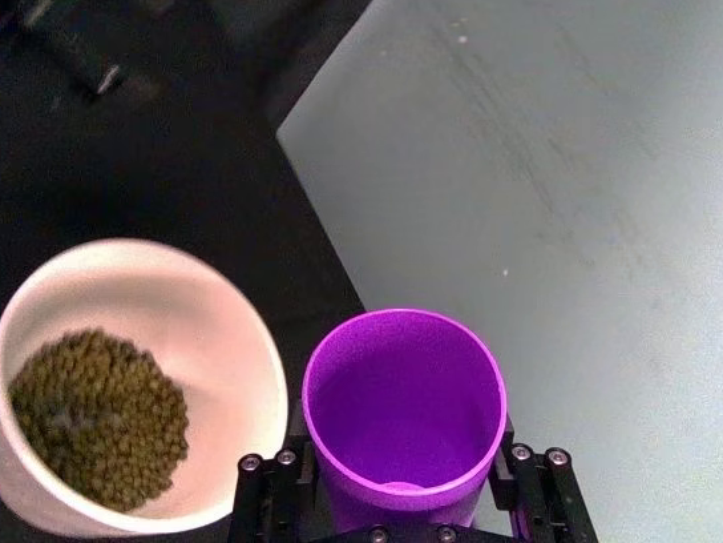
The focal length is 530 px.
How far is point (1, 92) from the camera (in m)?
0.351
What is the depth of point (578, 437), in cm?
66.1
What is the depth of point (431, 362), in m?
0.159
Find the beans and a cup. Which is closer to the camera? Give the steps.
Beans: at (97, 417), depth ≈ 25.7 cm
Cup: at (403, 403), depth ≈ 16.7 cm
Depths: 16.7 < 25.7
Answer: cup
